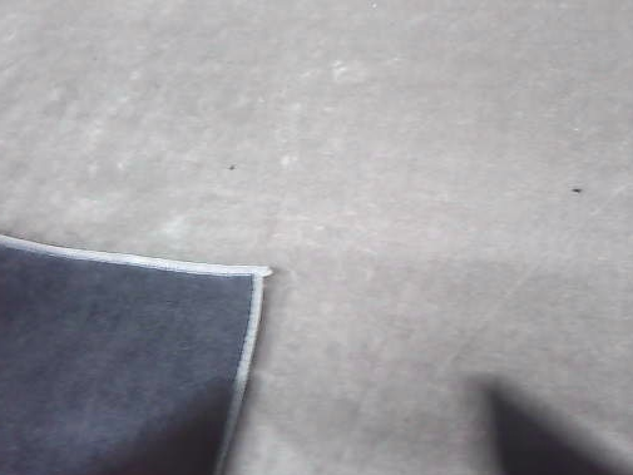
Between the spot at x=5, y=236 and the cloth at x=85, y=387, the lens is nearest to the cloth at x=85, y=387.
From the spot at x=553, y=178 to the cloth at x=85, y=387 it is 30.0 cm.
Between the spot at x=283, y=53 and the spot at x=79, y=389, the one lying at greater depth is the spot at x=283, y=53.
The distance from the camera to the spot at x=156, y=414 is 31.1 cm.
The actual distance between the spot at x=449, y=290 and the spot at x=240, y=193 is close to 15.6 cm.
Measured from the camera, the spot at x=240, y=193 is 38.5 cm away.
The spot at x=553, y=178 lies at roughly 34.0 cm from the camera.
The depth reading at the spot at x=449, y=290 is 31.4 cm.
